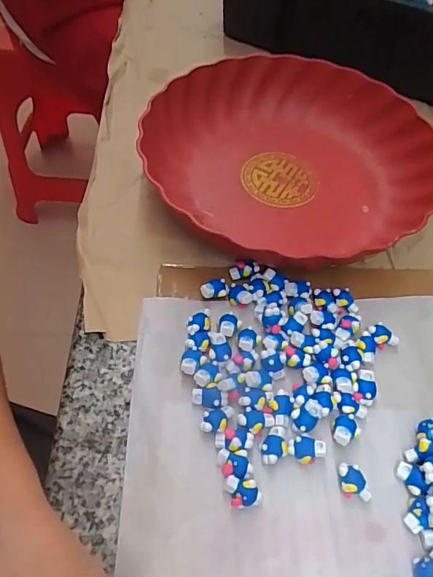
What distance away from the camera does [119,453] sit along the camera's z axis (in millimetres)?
260

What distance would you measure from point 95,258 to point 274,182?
0.554 ft

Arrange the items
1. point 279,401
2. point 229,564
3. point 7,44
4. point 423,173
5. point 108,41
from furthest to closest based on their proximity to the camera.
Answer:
point 7,44 > point 108,41 > point 423,173 > point 279,401 > point 229,564

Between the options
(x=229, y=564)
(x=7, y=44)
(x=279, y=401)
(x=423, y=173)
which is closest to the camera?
(x=229, y=564)

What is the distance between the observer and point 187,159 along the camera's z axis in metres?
0.393

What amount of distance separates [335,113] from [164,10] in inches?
15.32

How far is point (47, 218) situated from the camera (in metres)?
1.307

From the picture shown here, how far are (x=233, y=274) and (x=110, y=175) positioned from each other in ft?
0.501

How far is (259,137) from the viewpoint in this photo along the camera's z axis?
437 mm

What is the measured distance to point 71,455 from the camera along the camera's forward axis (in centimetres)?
25.8

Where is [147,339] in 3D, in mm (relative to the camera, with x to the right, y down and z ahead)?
(-47, 35, 296)

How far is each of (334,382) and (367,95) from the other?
0.280 meters

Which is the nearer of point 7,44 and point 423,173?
point 423,173

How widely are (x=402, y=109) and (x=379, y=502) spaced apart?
320 millimetres

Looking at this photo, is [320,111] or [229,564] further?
[320,111]

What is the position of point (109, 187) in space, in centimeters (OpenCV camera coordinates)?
(-9.3, -8.8, 37.8)

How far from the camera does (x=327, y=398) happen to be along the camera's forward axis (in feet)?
0.881

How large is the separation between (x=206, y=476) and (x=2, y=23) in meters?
1.139

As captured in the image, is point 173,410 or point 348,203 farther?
point 348,203

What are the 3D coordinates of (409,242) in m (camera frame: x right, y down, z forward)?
(0.157, -0.038, 0.354)

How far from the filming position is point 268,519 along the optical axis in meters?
0.237

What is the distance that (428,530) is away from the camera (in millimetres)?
232

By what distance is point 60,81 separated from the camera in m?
0.947
